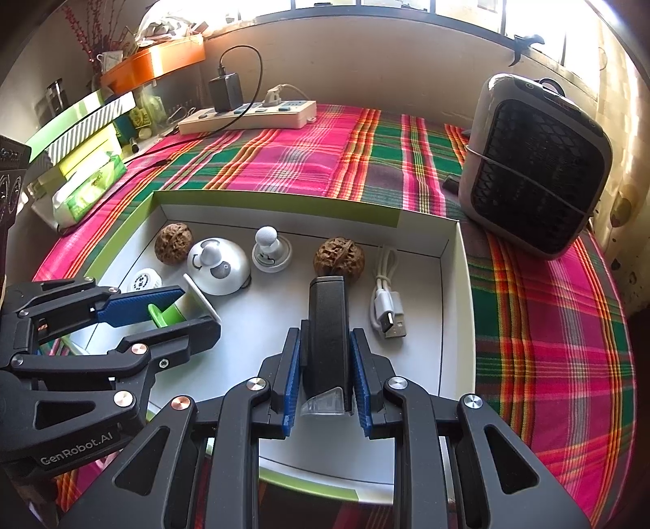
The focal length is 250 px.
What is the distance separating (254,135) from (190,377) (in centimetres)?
31.1

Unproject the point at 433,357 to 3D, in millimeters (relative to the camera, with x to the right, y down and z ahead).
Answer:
(59, 45, 120)

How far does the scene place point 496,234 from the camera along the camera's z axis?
0.558 ft

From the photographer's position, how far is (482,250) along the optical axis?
0.542ft

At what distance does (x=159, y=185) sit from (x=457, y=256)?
0.320 metres

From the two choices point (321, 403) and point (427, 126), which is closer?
point (321, 403)

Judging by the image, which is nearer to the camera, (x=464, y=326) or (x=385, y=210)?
(x=464, y=326)

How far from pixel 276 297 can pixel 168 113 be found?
0.560m

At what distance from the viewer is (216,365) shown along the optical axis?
12.2 cm

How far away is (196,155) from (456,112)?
0.463m

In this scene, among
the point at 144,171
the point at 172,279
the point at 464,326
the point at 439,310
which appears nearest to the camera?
the point at 464,326

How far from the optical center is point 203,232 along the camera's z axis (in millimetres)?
184

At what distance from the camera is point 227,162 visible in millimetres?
259

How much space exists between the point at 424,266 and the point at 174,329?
5.86 inches

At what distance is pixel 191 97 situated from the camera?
1.430 feet

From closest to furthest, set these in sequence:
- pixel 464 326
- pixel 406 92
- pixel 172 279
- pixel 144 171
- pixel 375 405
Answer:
pixel 375 405 < pixel 464 326 < pixel 172 279 < pixel 144 171 < pixel 406 92

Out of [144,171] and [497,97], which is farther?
[144,171]

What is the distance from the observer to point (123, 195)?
9.74 inches

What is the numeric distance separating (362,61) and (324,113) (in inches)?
6.34

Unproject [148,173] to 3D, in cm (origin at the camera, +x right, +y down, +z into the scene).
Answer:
(-25.2, -14.2, 27.4)

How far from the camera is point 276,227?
0.174 metres

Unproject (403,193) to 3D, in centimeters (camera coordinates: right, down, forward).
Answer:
(7.2, -7.1, 20.8)

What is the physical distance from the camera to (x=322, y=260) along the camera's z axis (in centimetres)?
13.5
